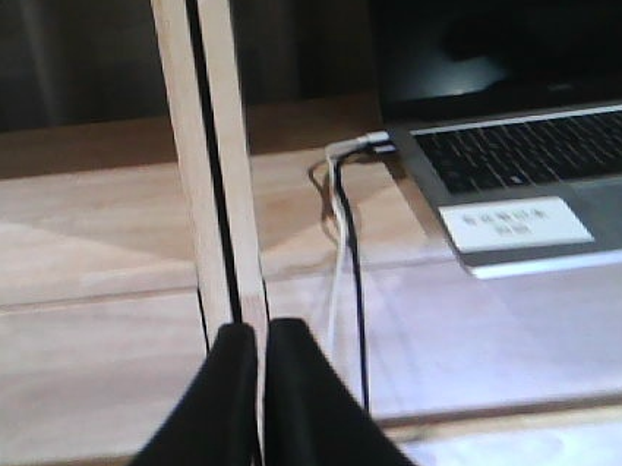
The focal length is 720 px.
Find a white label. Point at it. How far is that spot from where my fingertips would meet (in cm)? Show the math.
Where the fingertips would meet: at (262, 373), depth ~ 12.0 cm
White label: at (543, 220), depth ~ 45.8 cm
Forward = object depth - fingertip depth = 45.8 - 12.0 = 33.8 cm
Right of the fingertips ~ 17.8 cm
Down from the fingertips ~ -1.2 cm
Straight-line distance = sqrt(forward**2 + right**2 + down**2) = sqrt(33.8**2 + 17.8**2 + (-1.2)**2) = 38.2 cm
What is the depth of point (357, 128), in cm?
65.9
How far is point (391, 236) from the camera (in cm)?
48.4
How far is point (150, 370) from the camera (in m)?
0.511
